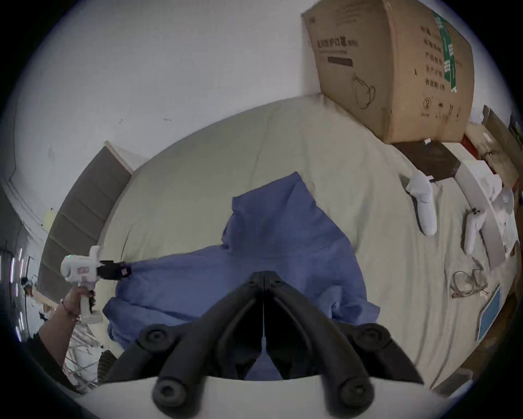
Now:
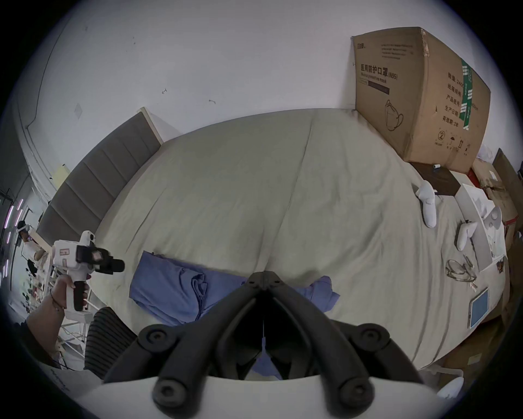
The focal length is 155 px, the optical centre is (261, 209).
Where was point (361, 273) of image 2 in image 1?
hidden
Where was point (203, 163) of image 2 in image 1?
[161, 194]
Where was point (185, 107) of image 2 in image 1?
[145, 131]
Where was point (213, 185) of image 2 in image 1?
[167, 222]
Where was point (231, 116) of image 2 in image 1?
[190, 131]
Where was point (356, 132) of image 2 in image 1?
[322, 120]
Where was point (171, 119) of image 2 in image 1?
[135, 146]
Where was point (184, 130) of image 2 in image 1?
[149, 154]
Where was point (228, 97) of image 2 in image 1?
[183, 111]
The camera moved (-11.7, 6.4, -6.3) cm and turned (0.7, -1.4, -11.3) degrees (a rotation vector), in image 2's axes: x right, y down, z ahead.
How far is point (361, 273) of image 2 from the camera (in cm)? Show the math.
Same point in image 1: hidden, so can't triangulate
Estimated depth: about 22.6 cm
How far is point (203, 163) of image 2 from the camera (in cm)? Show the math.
Same point in image 1: (161, 194)
Lens distortion: too large to triangulate
Estimated depth: about 58.6 cm
